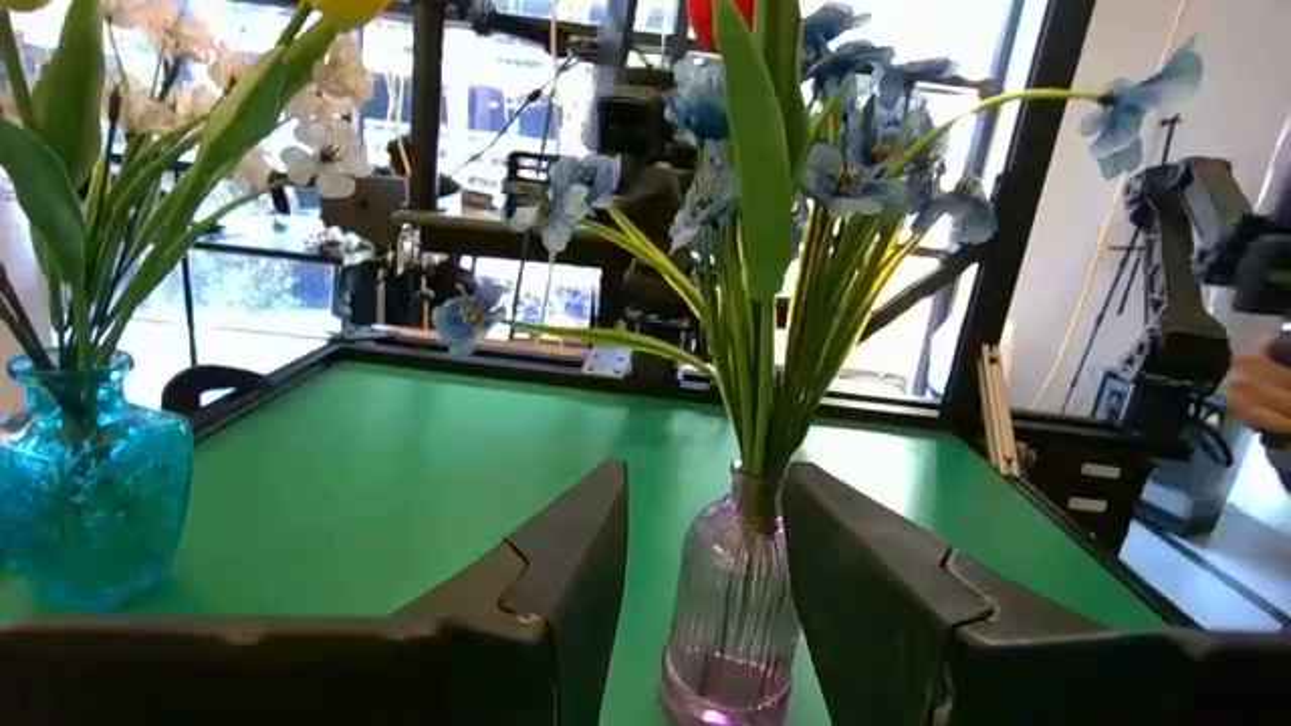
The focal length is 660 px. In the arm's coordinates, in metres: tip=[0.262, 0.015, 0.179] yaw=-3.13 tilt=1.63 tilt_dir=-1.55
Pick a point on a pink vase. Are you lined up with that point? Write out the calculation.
Pink vase: at (731, 626)
Spot straight below the gripper: below the picture
Gap right in the picture ≈ 0.042 m
Gap up in the picture ≈ 0.150 m
Picture right, in the arm's axes = (cos(yaw), sin(yaw)) = (cos(-3.13), sin(-3.13)) = (-1.000, -0.012)
Picture up, in the arm's axes = (-sin(yaw), cos(yaw)) = (0.012, -1.000)
Move = gap right · picture right + gap up · picture up = 0.042 · (-1.000, -0.012) + 0.150 · (0.012, -1.000) = (-0.040, -0.151) m
Target = tip + move = (0.262, 0.015) + (-0.040, -0.151) = (0.222, -0.136) m
Length of the move = √((-0.040)² + (-0.151)²) = 0.156 m
Lined up (within 0.02 m)? 0.156 ≥ 0.02, so no
